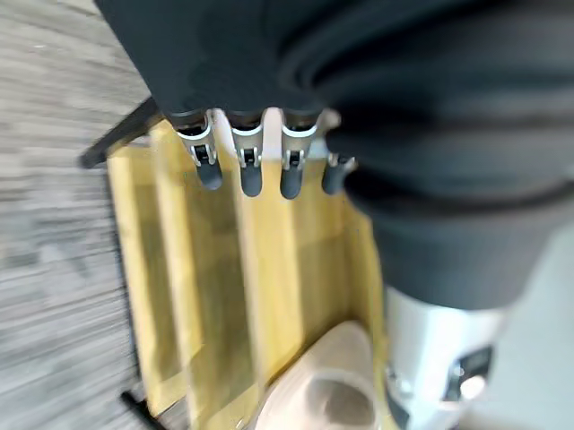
(1) how far the surface at (61, 25) from the surface at (130, 365)
Answer in centimetres.
Solution: 71
(2) Which is closer: the surface at (108, 325), the surface at (11, 321)?
Solution: surface at (11, 321)
(3) Give the depth of the surface at (263, 282) relative to the camera. Answer in centimetres.
Solution: 32
(4) distance camera the surface at (61, 25)
Answer in centimetres.
Solution: 52
(5) If you measured straight from the surface at (10, 262) to the surface at (11, 321) with a ruler, what would you get? Answer in centimetres.
Solution: 10
(6) How far does the surface at (10, 262) lie from the point of view of this shot? Answer in centimetres.
Solution: 47
(7) Measured from the camera, is the surface at (130, 365) farther than the surface at (428, 210)? (Y/N)
Solution: Y
